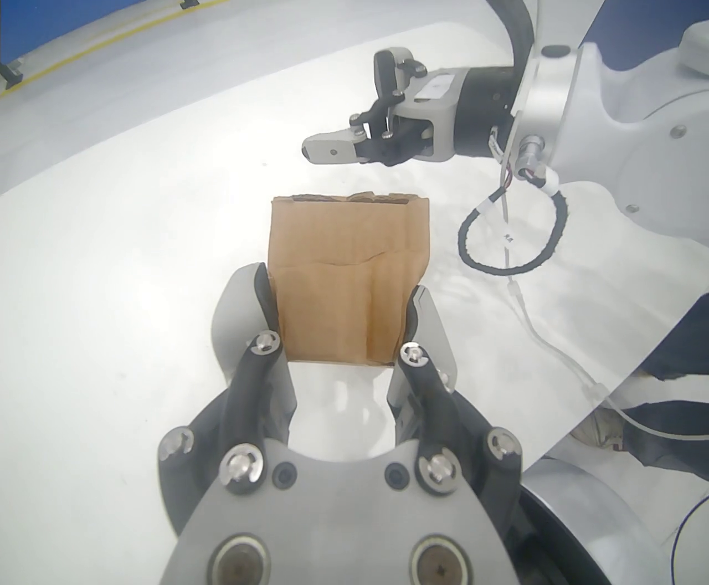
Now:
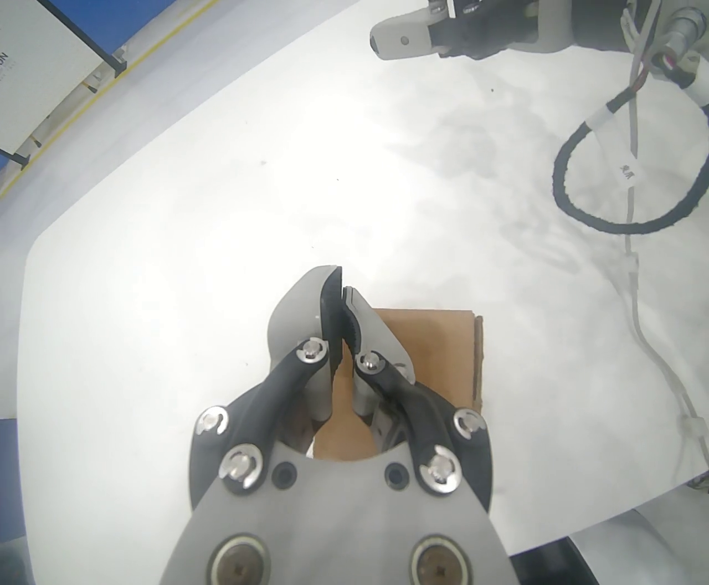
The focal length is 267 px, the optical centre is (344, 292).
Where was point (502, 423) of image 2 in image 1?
[511, 351]
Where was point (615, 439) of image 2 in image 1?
[582, 349]
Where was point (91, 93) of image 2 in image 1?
out of view
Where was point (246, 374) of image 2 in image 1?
hidden
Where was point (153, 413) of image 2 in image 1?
[149, 423]
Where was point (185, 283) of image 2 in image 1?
[181, 273]
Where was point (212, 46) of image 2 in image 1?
[129, 72]
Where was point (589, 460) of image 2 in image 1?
[571, 366]
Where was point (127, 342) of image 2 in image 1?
[96, 347]
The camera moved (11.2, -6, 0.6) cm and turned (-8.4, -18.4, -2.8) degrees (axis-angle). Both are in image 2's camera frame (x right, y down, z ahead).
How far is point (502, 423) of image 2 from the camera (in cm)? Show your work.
Same point in image 1: (511, 351)
Lens distortion: small
Without the rotation = (511, 351) rotated by (8.4, 18.4, 2.8) degrees = (655, 336)
Shift in x = 655 - 502 = 153 px
Pixels from centre = 655 - 344 = 311 px
Depth = (focal length * move right - pixels from centre * move ahead) / shift = (267 * 11.2 - 311 * 0.6) / 153 = (2990.4 - 186.6) / 153 = 2803.8 / 153 = 18.3 cm
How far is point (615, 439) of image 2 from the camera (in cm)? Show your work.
Same point in image 1: (582, 349)
Lens distortion: too large to triangulate
Depth ~ 15.9 cm
